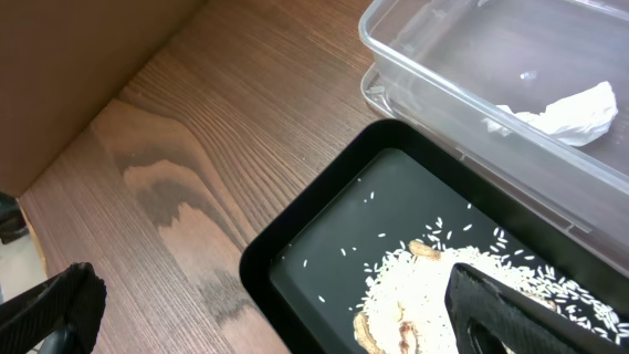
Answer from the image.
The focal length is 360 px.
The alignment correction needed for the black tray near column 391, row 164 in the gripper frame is 10.4 cm right and 7.6 cm down.
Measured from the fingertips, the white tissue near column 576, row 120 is 27.1 cm away.
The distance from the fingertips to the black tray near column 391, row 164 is 25.1 cm.
